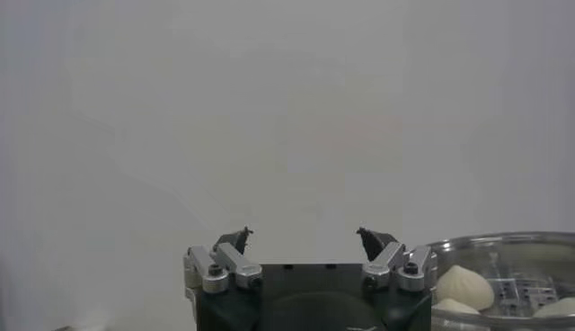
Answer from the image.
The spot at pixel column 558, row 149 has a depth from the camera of 666 mm.
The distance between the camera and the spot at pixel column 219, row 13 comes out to 655 mm.
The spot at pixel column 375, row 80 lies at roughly 659 mm from the camera.
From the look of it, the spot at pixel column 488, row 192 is 663 mm from the camera.
